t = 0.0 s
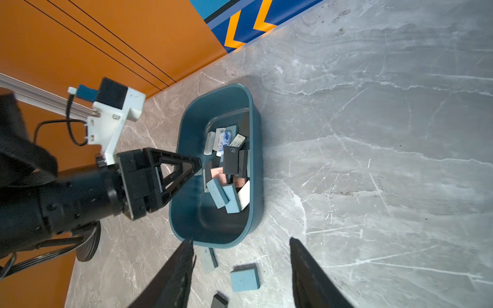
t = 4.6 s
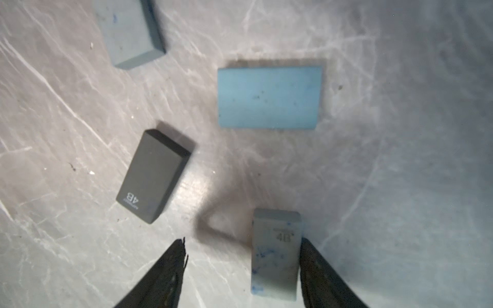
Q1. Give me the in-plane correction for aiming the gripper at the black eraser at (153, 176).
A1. left by 47 mm / up by 35 mm

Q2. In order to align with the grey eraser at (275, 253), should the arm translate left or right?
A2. right

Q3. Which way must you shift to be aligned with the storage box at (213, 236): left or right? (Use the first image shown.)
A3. left

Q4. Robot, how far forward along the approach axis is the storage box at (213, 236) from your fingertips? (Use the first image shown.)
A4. 130 mm

